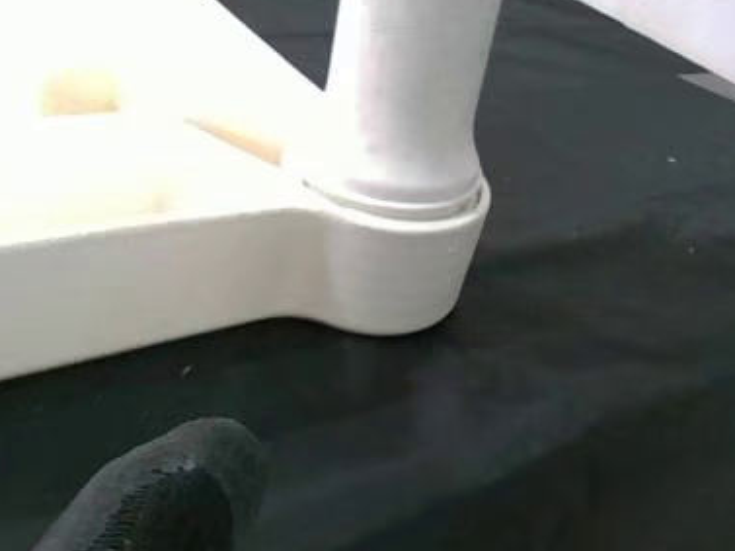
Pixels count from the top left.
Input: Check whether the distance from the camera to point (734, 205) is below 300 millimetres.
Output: No
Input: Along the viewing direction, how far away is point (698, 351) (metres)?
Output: 0.278 metres
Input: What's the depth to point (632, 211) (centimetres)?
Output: 35.2 centimetres
